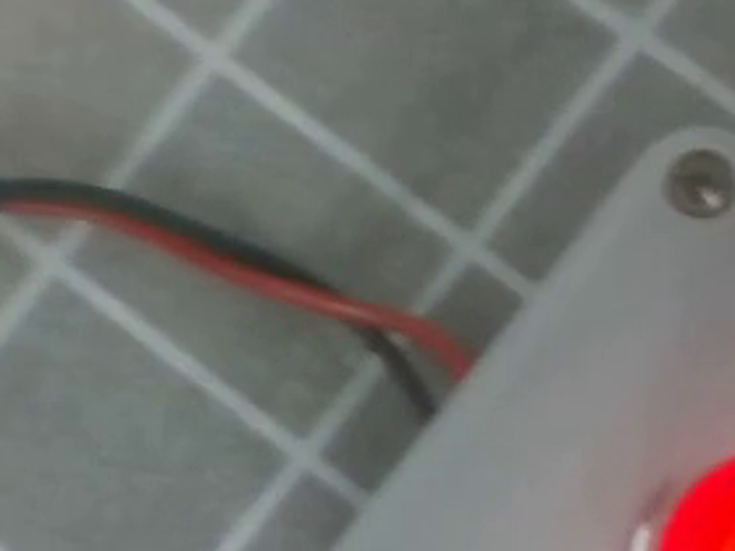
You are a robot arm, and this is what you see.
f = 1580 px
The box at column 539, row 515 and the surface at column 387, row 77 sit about 0.098 m from each other.
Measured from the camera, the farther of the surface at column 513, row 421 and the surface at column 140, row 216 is the surface at column 140, row 216.
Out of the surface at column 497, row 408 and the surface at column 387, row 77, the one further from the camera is the surface at column 387, row 77.
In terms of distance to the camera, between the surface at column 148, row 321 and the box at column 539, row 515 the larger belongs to the surface at column 148, row 321.
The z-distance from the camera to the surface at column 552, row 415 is 0.171 m.
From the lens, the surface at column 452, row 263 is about 0.241 m away.
